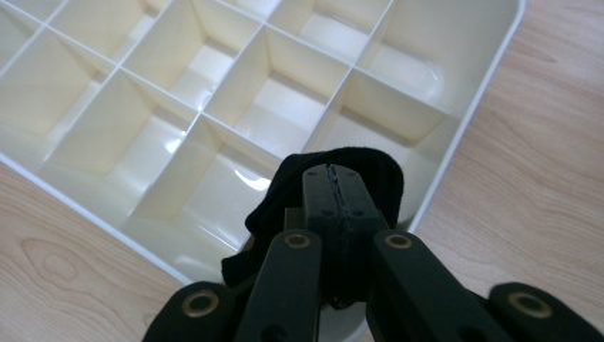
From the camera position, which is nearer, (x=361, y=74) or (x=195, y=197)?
(x=361, y=74)

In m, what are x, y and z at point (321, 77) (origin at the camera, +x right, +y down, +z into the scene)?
(0.012, -0.058, 0.194)

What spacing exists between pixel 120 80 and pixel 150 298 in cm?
13.2

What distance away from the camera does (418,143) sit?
0.644 ft

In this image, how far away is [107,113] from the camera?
18.1cm

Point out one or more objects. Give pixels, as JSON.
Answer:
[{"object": "black cloth", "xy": [281, 197]}]

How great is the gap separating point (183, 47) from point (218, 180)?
95 millimetres

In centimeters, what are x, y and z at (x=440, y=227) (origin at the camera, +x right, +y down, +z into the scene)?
(8.7, 3.5, 19.2)

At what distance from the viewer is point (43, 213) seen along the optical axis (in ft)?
0.671

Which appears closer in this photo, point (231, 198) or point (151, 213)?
point (151, 213)

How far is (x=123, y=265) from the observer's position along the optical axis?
0.638 feet

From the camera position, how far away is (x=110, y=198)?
0.176 meters

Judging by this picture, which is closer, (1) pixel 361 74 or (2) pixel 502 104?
(1) pixel 361 74

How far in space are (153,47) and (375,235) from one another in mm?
181

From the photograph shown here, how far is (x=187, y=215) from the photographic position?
0.198m

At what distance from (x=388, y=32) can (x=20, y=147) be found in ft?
0.784

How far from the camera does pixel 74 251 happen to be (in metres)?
0.198

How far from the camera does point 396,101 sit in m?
0.173
